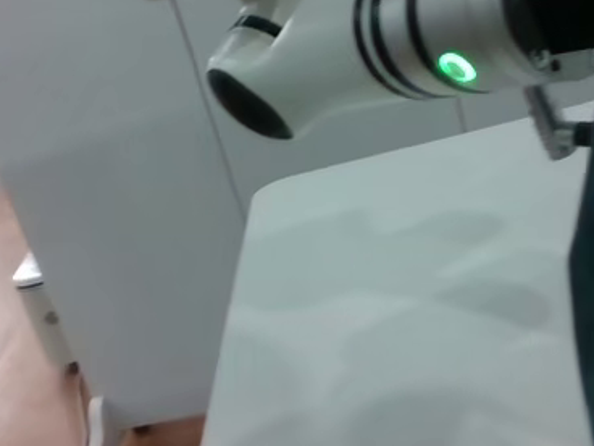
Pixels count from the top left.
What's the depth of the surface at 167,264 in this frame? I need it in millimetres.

1634 mm

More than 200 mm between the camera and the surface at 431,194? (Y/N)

Y

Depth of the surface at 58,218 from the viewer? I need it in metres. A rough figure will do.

1.62 m

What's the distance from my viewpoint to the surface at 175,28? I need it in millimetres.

1465 mm

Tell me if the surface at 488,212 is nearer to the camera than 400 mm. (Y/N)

N

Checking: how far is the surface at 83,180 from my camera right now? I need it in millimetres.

1588 mm

